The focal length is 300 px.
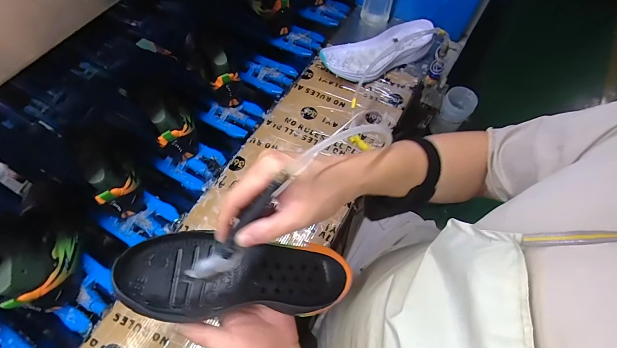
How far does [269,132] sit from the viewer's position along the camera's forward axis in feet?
1.994

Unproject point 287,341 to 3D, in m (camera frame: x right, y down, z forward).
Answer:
(-0.024, 0.192, 0.346)

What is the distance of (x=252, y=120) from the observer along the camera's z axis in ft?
2.206

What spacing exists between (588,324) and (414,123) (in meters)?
0.668

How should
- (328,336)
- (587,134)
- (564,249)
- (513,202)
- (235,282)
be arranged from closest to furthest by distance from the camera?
1. (564,249)
2. (587,134)
3. (513,202)
4. (235,282)
5. (328,336)

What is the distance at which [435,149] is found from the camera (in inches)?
13.95

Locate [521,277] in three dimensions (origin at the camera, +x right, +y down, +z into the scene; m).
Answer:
(0.150, 0.073, 0.214)

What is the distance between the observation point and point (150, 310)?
0.297 m

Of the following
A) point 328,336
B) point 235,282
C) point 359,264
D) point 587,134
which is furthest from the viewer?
point 359,264

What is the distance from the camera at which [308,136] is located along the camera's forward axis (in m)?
0.606

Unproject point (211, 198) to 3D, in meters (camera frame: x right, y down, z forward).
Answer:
(-0.173, 0.044, 0.538)

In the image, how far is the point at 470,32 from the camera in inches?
30.96

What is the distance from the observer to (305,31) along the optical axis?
2.733 ft

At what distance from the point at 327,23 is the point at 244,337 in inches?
32.93

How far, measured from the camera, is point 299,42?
31.71 inches

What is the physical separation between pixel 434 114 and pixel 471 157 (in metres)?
0.454

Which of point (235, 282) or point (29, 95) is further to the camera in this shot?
point (29, 95)

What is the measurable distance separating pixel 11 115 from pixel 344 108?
73.4 centimetres

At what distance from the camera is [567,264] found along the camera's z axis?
0.676 ft

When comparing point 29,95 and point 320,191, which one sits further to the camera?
point 29,95

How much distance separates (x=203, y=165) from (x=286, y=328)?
36.9 cm

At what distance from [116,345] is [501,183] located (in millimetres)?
555

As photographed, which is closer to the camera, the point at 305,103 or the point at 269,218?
the point at 269,218
